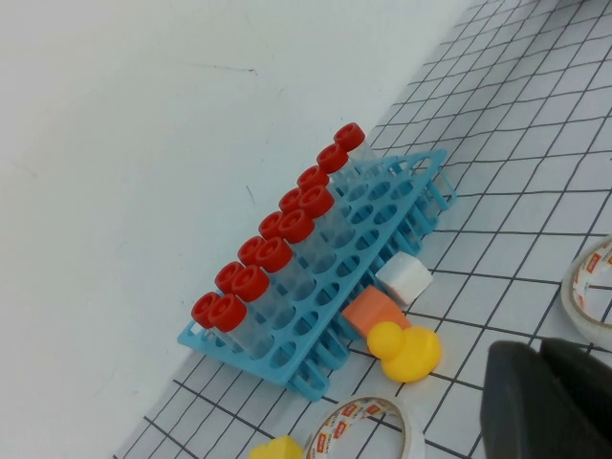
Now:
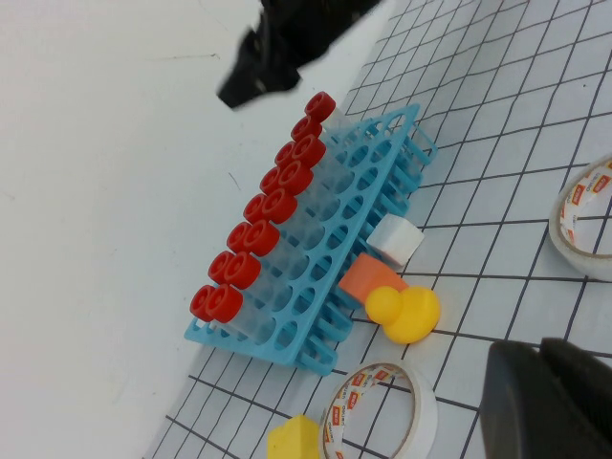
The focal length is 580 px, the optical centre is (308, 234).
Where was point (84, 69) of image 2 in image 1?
[126, 63]
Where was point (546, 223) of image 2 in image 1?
[558, 285]
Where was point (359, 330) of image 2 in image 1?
[355, 361]
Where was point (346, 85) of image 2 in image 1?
[373, 120]
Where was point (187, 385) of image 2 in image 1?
[171, 389]
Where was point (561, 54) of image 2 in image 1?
[591, 126]
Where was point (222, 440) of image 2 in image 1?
[199, 450]
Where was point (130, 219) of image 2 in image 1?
[144, 215]
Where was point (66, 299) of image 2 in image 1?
[68, 284]
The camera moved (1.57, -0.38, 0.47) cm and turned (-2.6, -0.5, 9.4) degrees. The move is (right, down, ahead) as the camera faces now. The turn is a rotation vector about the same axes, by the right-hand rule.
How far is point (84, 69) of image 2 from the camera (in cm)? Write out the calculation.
In image 1: (126, 63)
Lens distortion: small
Corrected for the turn = (126, 63) rotated by (2.6, 0.5, -9.4) degrees = (101, 67)
Shift in x = 101 - 84 = 17 px
Pixels from centre = 101 - 308 = -207 px
Depth = (focal length × move right - pixels from centre × move ahead) / shift = (580 × 1.57 - (-207) × 0.47) / 17 = (910.6 - (-97.29)) / 17 = 1007.89 / 17 = 59.3 cm
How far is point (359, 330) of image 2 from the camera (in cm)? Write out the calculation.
In image 1: (355, 361)
Lens distortion: small
Corrected for the turn = (355, 361) rotated by (2.6, 0.5, -9.4) degrees = (377, 324)
Shift in x = 377 - 359 = 18 px
Pixels from centre = 377 - 308 = 69 px
Depth = (focal length × move right - pixels from centre × move ahead) / shift = (580 × 1.57 - 69 × 0.47) / 18 = (910.6 - 32.43) / 18 = 878.17 / 18 = 48.8 cm
